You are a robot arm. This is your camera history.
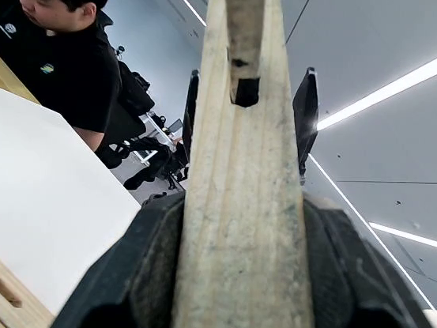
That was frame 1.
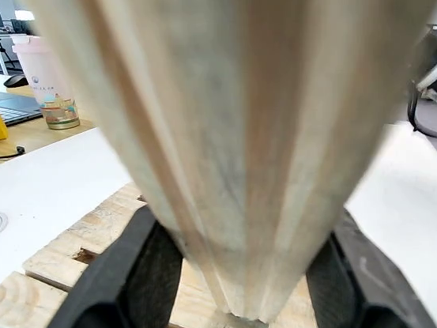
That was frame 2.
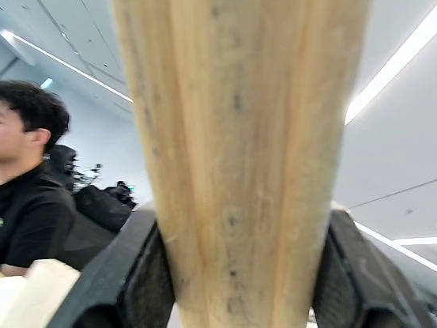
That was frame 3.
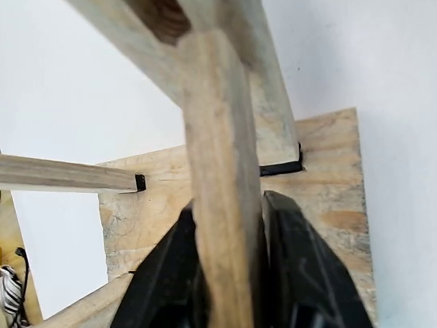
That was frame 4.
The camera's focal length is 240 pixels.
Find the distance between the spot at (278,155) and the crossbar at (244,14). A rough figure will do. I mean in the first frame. Around 4 centimeters, point to point.
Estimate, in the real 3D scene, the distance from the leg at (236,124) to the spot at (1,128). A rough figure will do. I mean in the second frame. Somewhere around 57 centimeters.
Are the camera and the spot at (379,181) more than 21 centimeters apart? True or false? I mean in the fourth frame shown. False
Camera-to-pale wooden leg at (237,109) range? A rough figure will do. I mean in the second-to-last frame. Approximately 5 centimeters.
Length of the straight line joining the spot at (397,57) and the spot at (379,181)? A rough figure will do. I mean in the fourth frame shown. Around 7 centimeters.
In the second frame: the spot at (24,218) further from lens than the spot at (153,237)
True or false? True
